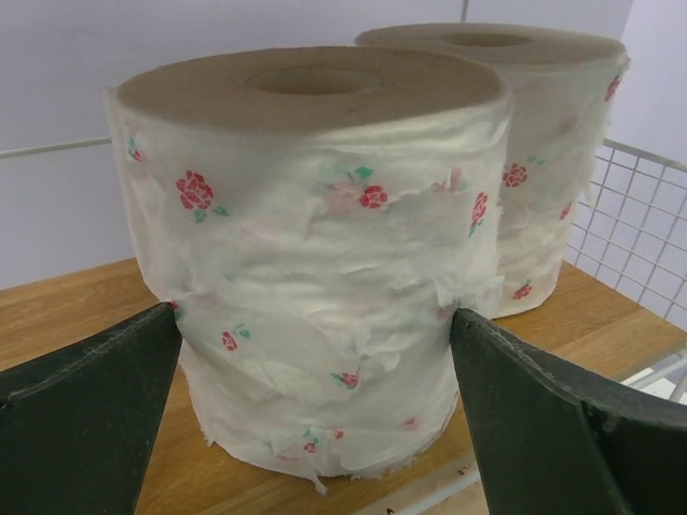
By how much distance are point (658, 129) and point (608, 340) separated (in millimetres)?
411

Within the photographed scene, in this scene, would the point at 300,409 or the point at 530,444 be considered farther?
the point at 300,409

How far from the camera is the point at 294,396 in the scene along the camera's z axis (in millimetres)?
117

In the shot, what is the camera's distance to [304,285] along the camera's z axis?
3.98 inches

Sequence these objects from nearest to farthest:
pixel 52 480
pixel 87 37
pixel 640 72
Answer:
1. pixel 52 480
2. pixel 87 37
3. pixel 640 72

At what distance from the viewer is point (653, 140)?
515 mm

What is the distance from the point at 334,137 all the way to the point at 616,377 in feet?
0.571

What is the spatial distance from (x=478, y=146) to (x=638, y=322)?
17.1 cm

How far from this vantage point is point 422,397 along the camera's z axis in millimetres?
134

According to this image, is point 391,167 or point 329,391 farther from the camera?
point 329,391

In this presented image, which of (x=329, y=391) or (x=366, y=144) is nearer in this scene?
(x=366, y=144)

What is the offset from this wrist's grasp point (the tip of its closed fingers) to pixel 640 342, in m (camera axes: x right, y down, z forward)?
(0.142, 0.019, 0.060)

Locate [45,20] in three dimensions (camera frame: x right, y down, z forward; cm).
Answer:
(-18.7, -14.9, 28.5)

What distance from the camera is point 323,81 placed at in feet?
0.443

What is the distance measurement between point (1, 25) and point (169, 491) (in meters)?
0.295

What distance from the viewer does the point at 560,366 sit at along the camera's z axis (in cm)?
9.8

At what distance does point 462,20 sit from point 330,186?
376 mm

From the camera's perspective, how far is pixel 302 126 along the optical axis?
0.289 feet

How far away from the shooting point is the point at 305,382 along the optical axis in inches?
4.46

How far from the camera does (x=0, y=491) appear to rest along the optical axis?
0.067 m

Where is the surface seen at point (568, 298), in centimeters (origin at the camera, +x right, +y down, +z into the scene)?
(11.2, 2.1, 23.3)

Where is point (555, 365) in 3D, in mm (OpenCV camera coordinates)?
(45, 23, 98)

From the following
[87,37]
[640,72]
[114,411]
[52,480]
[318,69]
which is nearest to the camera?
[52,480]

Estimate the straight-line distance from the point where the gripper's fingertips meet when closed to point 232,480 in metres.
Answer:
0.062

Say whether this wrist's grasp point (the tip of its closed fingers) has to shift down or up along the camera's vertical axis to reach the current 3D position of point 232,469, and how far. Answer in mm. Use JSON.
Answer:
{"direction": "down", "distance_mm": 53}

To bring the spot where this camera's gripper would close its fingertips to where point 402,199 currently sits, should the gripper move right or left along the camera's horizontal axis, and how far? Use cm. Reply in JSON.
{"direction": "right", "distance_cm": 2.1}

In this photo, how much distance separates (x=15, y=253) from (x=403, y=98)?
35.4cm
